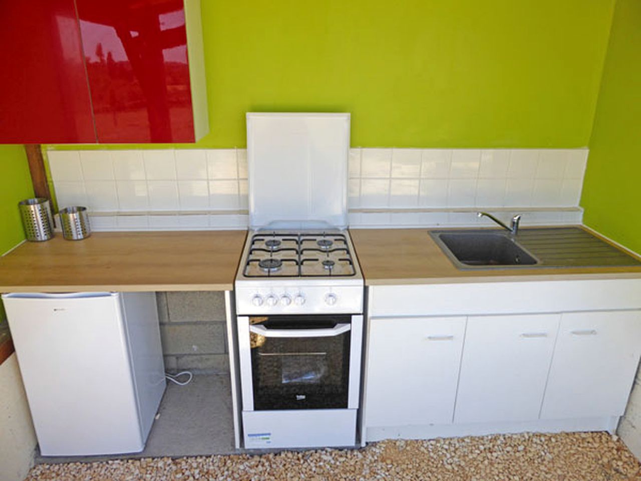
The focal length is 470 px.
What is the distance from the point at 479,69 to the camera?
2.42 m

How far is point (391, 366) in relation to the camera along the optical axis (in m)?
2.16

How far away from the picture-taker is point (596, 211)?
255cm

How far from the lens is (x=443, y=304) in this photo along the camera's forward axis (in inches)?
81.9

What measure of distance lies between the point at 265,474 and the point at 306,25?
2.13 m

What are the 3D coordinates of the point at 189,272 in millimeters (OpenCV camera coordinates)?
(-566, 139, 2037)

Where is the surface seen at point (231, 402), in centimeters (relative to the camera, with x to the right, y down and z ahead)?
(-49, 90, 263)

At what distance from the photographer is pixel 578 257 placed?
7.34 feet

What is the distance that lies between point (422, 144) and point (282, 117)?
77cm

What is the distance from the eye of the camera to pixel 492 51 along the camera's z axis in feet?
7.85

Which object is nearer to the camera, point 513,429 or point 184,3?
point 184,3

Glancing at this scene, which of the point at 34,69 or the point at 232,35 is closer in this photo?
the point at 34,69

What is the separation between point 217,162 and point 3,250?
3.53ft

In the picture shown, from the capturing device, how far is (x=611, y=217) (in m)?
2.43

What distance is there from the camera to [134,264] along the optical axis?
83.5 inches

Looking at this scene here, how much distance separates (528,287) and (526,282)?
3 cm

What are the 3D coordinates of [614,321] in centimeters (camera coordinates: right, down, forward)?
(135, 37, 217)

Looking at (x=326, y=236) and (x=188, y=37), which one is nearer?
(x=188, y=37)

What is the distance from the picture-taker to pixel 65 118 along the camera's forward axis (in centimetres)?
197

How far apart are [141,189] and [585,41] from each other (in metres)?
2.41

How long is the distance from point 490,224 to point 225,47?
1.67 meters
